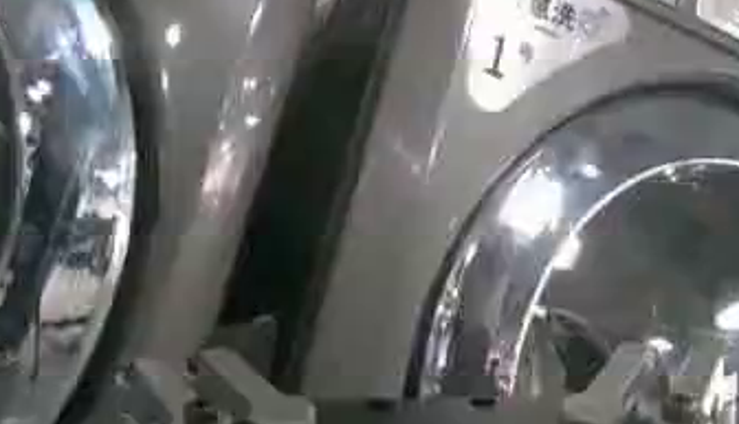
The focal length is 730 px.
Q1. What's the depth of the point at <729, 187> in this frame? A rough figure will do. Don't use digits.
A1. seven hundred thirty-one millimetres

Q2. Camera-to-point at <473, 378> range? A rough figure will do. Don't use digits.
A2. five hundred ninety-four millimetres

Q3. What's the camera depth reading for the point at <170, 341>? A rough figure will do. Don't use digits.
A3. five hundred twenty-seven millimetres

